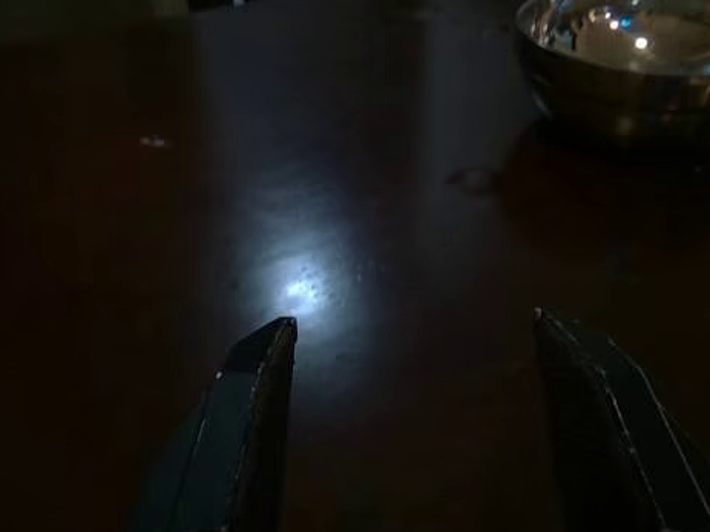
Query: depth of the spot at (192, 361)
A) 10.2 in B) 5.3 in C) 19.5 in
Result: A)
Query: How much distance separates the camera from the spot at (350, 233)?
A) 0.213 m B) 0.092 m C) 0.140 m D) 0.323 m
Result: D)
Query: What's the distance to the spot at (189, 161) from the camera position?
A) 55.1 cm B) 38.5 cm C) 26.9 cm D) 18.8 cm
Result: B)
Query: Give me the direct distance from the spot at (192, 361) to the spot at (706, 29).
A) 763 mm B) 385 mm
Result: B)
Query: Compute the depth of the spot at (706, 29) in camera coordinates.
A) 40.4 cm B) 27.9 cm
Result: A)
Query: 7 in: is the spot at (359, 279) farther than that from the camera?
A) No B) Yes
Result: B)
